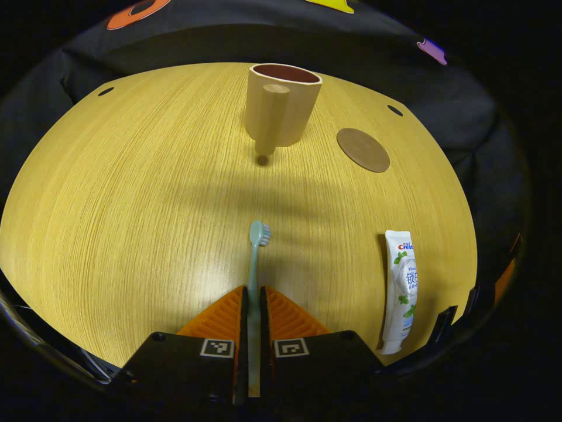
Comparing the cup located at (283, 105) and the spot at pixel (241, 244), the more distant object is the spot at pixel (241, 244).
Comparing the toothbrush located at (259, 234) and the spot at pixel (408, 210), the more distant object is the spot at pixel (408, 210).
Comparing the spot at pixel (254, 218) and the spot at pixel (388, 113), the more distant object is the spot at pixel (388, 113).
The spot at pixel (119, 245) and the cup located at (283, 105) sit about 205 millimetres from each other.
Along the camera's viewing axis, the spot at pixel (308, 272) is 158 millimetres out.
